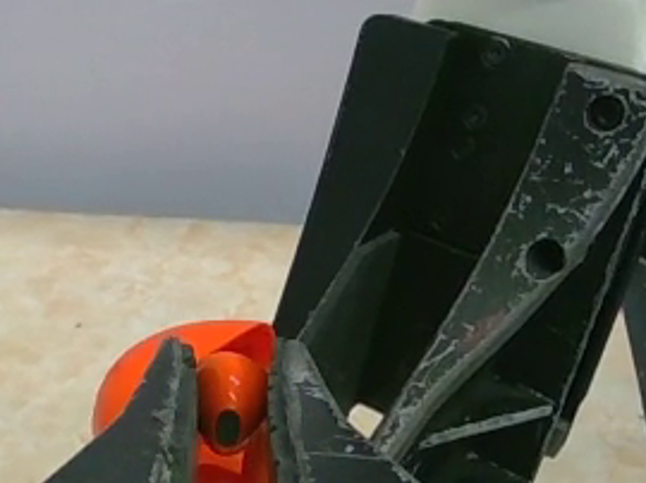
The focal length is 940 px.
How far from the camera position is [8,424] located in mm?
533

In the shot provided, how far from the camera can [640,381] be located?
57.2 centimetres

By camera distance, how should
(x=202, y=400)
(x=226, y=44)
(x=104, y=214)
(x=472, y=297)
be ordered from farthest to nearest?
(x=104, y=214)
(x=226, y=44)
(x=472, y=297)
(x=202, y=400)

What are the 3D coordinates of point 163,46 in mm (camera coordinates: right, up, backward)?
(-132, 161, -765)

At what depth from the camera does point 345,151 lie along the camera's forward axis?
21.6 cm

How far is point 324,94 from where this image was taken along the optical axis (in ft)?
2.500

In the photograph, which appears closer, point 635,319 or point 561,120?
point 561,120

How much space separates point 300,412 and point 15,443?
45.2 cm

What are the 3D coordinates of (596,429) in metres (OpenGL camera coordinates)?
(0.150, -0.104, -0.533)

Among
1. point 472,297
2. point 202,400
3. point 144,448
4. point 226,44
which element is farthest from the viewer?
point 226,44

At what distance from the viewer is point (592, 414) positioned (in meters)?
0.543

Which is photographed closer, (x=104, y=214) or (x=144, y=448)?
(x=144, y=448)

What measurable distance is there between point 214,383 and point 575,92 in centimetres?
10.5

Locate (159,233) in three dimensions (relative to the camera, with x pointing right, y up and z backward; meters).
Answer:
(-0.133, 0.007, -0.750)

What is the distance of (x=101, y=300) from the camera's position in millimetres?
657

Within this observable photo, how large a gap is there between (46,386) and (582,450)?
0.314 meters

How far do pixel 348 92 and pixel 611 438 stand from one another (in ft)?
1.210

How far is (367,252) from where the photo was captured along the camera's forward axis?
209 mm

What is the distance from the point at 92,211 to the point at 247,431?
736mm

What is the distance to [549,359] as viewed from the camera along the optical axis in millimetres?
219

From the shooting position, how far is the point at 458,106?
22.3 centimetres

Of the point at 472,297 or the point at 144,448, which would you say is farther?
the point at 472,297
